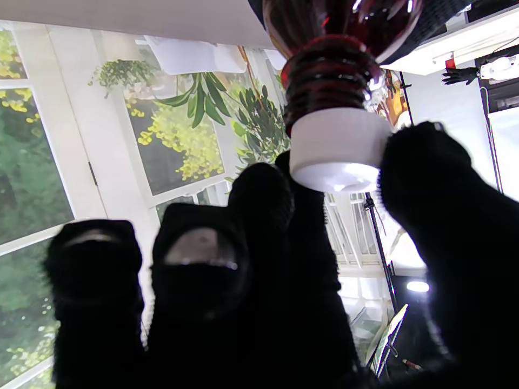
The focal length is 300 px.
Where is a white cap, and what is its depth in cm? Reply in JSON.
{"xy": [338, 148], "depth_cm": 8.1}
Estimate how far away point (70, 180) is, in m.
0.44
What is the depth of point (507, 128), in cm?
302.2
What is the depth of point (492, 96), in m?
3.06
